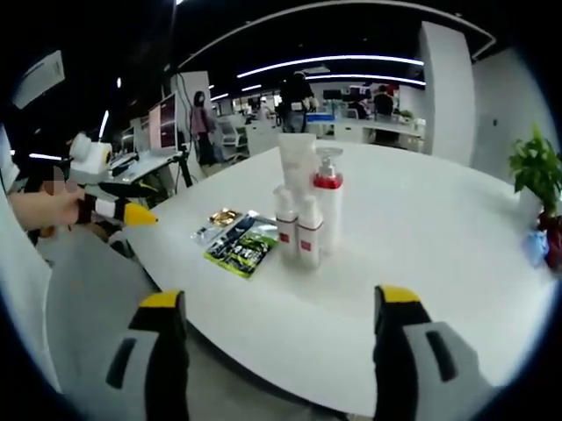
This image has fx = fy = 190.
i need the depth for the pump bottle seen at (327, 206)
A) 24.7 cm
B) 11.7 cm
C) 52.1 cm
A
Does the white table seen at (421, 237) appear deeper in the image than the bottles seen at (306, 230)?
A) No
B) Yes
B
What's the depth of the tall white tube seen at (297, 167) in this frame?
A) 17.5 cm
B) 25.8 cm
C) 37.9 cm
B
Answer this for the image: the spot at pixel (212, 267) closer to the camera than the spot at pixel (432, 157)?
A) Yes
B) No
A
